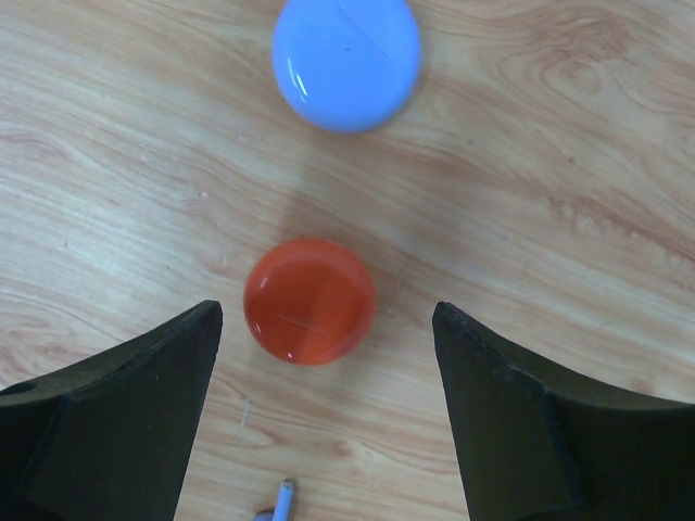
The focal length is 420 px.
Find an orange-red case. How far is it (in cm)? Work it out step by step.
Location: (308, 301)
Edge pixels: (243, 301), (374, 301)
Apparent size = 374 − 243 = 131 px
Actual size ≈ 4.8 cm
Distance from the camera = focal length × actual size ÷ apparent size = 420 × 4.8 ÷ 131 = 15.4 cm
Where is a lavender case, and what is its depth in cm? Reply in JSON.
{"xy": [345, 61], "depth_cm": 13.5}
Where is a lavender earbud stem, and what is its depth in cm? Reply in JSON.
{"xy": [281, 502], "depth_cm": 18.8}
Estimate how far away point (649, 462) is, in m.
0.05
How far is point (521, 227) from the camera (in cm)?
17.1
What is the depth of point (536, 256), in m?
0.17
